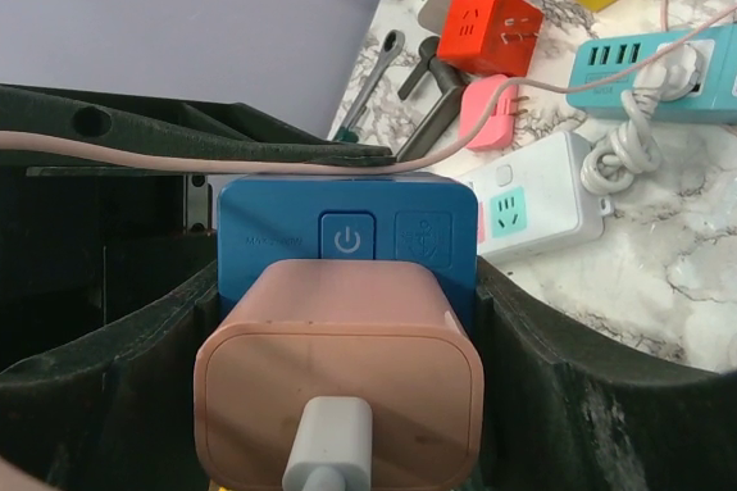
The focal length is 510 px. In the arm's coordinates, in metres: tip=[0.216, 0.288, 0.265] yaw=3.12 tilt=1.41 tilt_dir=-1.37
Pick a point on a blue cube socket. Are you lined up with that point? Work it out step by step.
Blue cube socket: pixel (267, 223)
Going straight down, the gripper lands at: (722, 337)
Gap right in the image ≈ 0.022 m, ignoring height (the point only appears left of the landing spot because of the viewpoint)
Gap up in the image ≈ -0.002 m
Image right, in the arm's axes = (cos(yaw), sin(yaw)) = (cos(3.12), sin(3.12)) = (-1.000, 0.022)
Image up, in the arm's axes = (-sin(yaw), cos(yaw)) = (-0.022, -1.000)
Move = gap right × image right + gap up × image up = 0.022 × (-1.000, 0.022) + (-0.002) × (-0.022, -1.000) = (-0.022, 0.002) m
Target = tip + move = (0.216, 0.288) + (-0.022, 0.002) = (0.194, 0.290) m
Distance to move = √((-0.022)² + 0.002²) = 0.022 m
Lined up (within 0.02 m)? 0.022 ≥ 0.02, so no
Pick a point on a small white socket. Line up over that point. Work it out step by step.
Small white socket: pixel (538, 204)
Going straight down, the gripper lands at: (722, 337)
Gap right in the image ≈ -0.082 m
Gap up in the image ≈ 0.104 m
Image right, in the arm's axes = (cos(yaw), sin(yaw)) = (cos(3.12), sin(3.12)) = (-1.000, 0.022)
Image up, in the arm's axes = (-sin(yaw), cos(yaw)) = (-0.022, -1.000)
Move = gap right × image right + gap up × image up = -0.082 × (-1.000, 0.022) + 0.104 × (-0.022, -1.000) = (0.080, -0.106) m
Target = tip + move = (0.216, 0.288) + (0.080, -0.106) = (0.296, 0.182) m
Distance to move = √(0.080² + (-0.106)²) = 0.133 m
Lined up before the move (within 0.02 m)? 0.133 ≥ 0.02, so no
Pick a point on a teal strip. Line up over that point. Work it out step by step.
Teal strip: pixel (722, 66)
Going straight down, the gripper lands at: (722, 337)
Gap right in the image ≈ 0.054 m
Gap up in the image ≈ 0.137 m
Image right, in the arm's axes = (cos(yaw), sin(yaw)) = (cos(3.12), sin(3.12)) = (-1.000, 0.022)
Image up, in the arm's axes = (-sin(yaw), cos(yaw)) = (-0.022, -1.000)
Move = gap right × image right + gap up × image up = 0.054 × (-1.000, 0.022) + 0.137 × (-0.022, -1.000) = (-0.057, -0.136) m
Target = tip + move = (0.216, 0.288) + (-0.057, -0.136) = (0.159, 0.152) m
Distance to move = √((-0.057)² + (-0.136)²) = 0.147 m
Lined up before the move (within 0.02 m)? 0.147 ≥ 0.02, so no
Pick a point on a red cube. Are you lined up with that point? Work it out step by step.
Red cube: pixel (491, 28)
Going straight down, the gripper lands at: (722, 337)
Gap right in the image ≈ -0.079 m
Gap up in the image ≈ 0.253 m
Image right, in the arm's axes = (cos(yaw), sin(yaw)) = (cos(3.12), sin(3.12)) = (-1.000, 0.022)
Image up, in the arm's axes = (-sin(yaw), cos(yaw)) = (-0.022, -1.000)
Move = gap right × image right + gap up × image up = -0.079 × (-1.000, 0.022) + 0.253 × (-0.022, -1.000) = (0.073, -0.255) m
Target = tip + move = (0.216, 0.288) + (0.073, -0.255) = (0.289, 0.033) m
Distance to move = √(0.073² + (-0.255)²) = 0.265 m
Lined up (within 0.02 m)? 0.265 ≥ 0.02, so no
